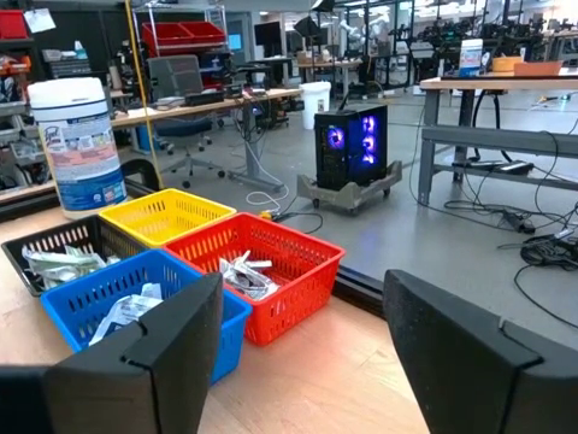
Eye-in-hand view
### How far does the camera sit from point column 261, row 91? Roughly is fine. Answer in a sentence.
Looking through the camera, point column 261, row 91 is about 3.3m away.

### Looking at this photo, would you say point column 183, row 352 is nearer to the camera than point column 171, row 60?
yes

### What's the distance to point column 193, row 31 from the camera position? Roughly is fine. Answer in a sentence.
Seen from the camera, point column 193, row 31 lies at a depth of 6.4m.

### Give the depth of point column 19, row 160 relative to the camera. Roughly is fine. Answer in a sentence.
Point column 19, row 160 lies at roughly 2.1m from the camera.

